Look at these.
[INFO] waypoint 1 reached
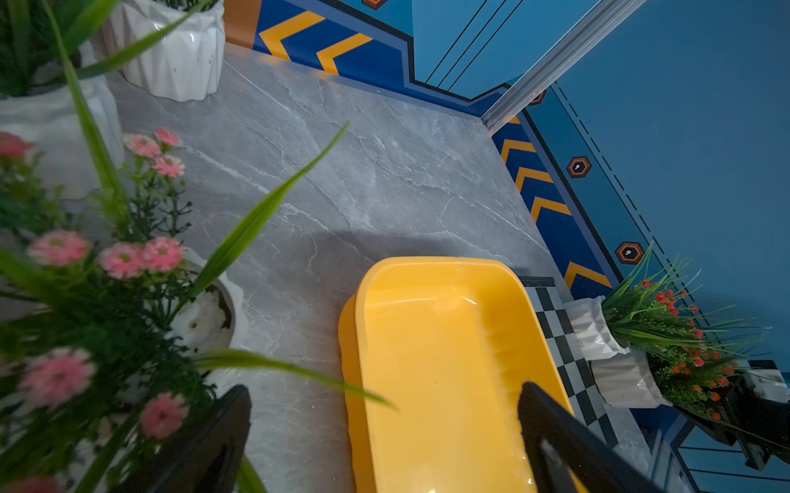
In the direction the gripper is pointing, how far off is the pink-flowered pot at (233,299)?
65 mm.
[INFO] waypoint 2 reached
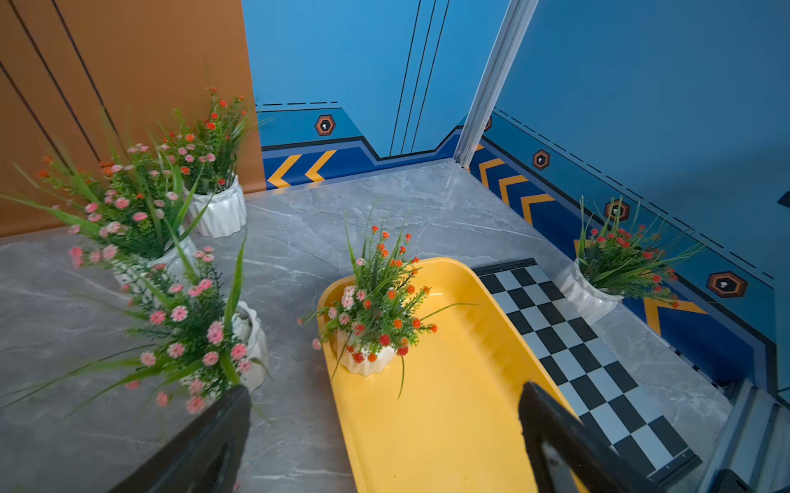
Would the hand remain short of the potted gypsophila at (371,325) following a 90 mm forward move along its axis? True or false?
True.
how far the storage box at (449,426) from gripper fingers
311 mm.
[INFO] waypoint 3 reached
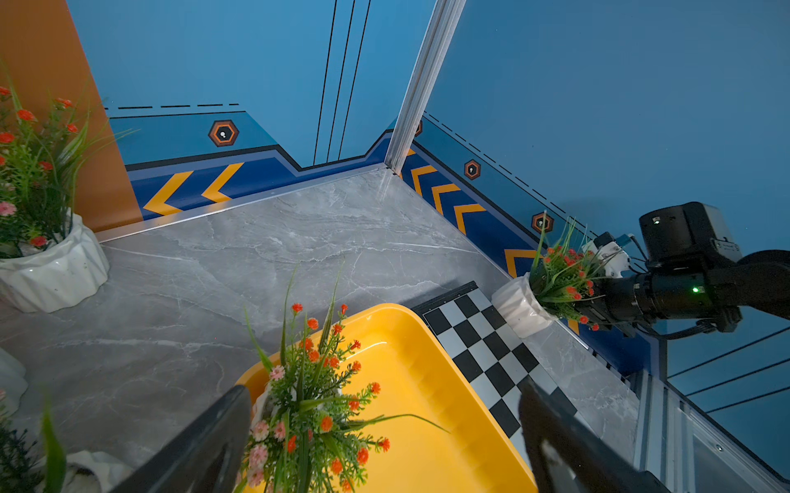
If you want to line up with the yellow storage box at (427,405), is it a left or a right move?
Right.
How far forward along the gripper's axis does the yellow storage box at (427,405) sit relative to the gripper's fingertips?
176 mm.
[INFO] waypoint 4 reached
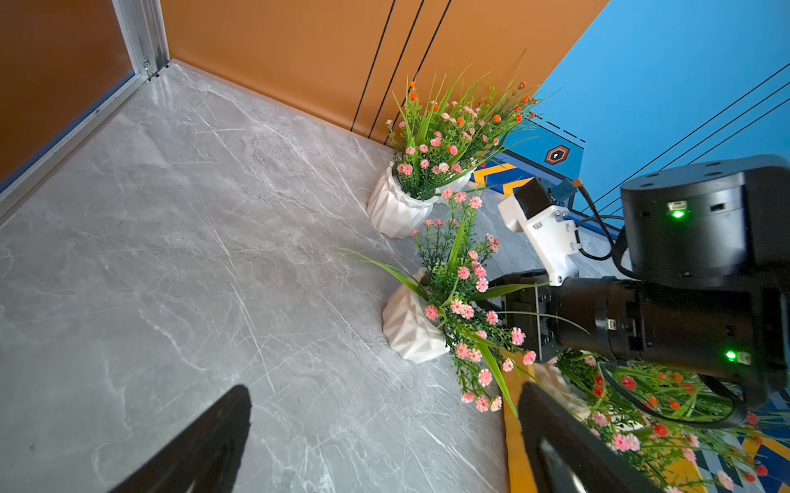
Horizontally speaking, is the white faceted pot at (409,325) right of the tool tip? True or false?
True.
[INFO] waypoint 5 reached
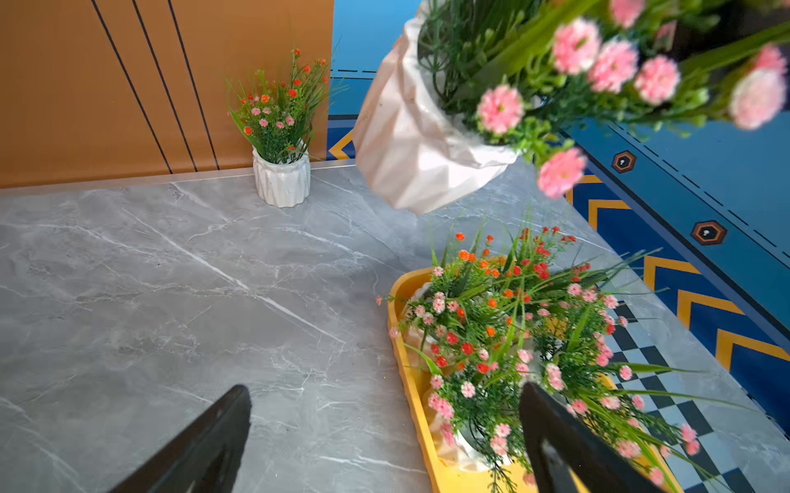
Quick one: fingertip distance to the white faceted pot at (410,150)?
107 mm.
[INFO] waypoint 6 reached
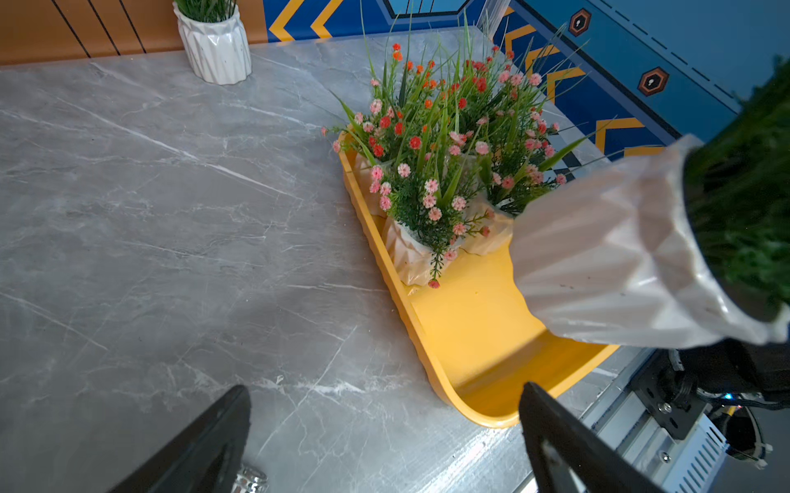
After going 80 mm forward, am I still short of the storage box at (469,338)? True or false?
True.
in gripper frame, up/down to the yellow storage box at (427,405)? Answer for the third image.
264 mm down.
